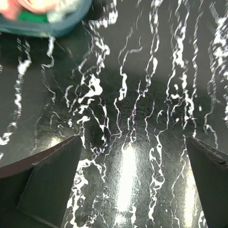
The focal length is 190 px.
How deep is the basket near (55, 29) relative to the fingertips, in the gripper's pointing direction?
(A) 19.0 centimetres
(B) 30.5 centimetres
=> A
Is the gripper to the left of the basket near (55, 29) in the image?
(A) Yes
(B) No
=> B
